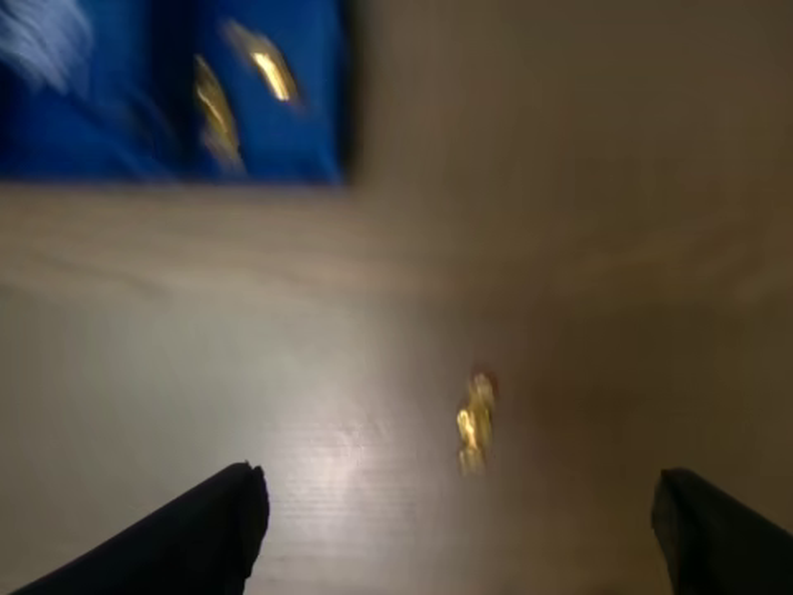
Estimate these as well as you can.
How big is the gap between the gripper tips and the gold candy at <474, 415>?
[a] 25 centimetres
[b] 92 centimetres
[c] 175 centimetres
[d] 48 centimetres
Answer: [a]
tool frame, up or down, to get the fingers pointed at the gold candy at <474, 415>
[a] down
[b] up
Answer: [a]
